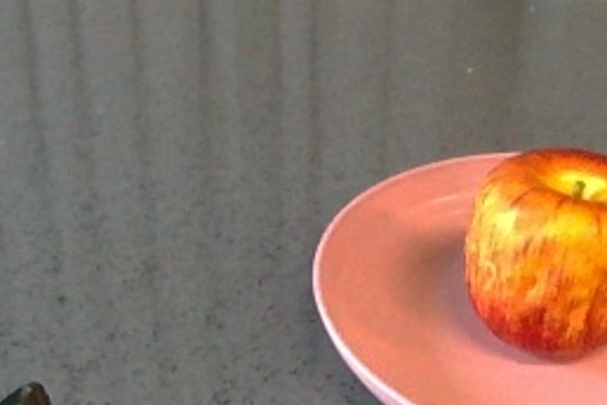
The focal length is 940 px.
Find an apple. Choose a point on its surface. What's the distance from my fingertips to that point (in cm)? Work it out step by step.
Where the fingertips would meet: at (432, 397), depth ≈ 10.2 cm
Apple: at (568, 234), depth ≈ 30.4 cm
Forward = object depth − fingertip depth = 30.4 − 10.2 = 20.2 cm
Right of the fingertips ≈ 6.2 cm
Down from the fingertips ≈ -1.0 cm
Distance = √(forward² + right² + down²) = √(20.2² + 6.2² + (-1.0)²) = 21.2 cm
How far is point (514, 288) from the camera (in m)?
0.32
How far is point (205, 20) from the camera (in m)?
0.67
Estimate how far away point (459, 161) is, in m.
0.42
